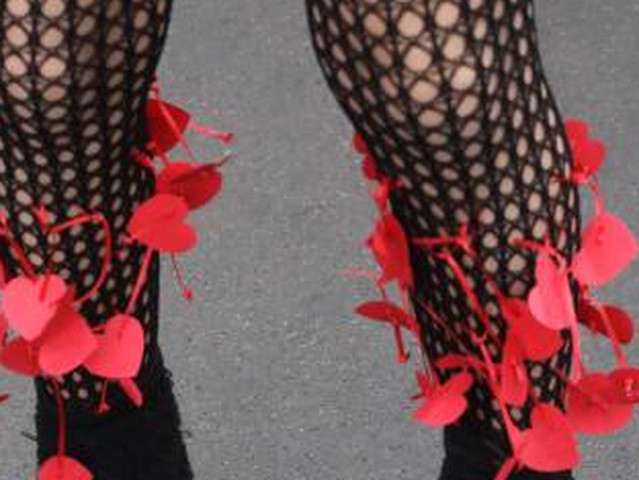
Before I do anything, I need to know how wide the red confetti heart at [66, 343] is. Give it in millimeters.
About 45 mm
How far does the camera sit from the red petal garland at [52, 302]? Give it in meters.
About 1.76 m
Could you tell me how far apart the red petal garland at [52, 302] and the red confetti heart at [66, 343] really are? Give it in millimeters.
About 37 mm
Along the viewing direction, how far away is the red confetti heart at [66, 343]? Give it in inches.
About 70 in
